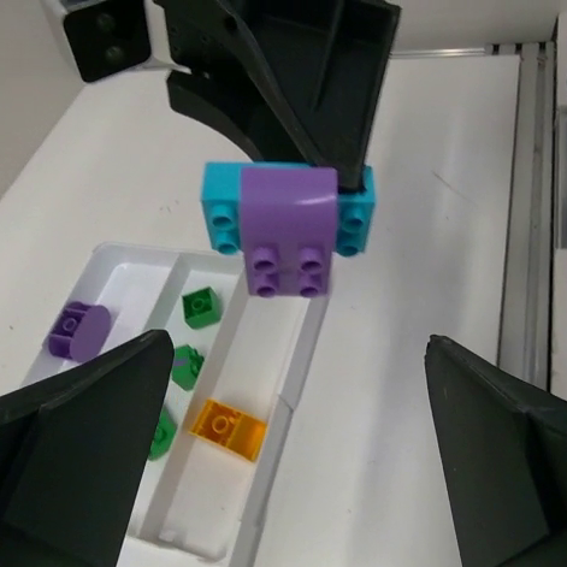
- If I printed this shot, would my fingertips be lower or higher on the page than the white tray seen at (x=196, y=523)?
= higher
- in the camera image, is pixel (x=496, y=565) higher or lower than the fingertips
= lower
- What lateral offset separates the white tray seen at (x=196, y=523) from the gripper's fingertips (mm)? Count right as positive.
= -89
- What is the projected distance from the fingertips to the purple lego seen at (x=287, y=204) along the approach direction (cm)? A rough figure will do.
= 4
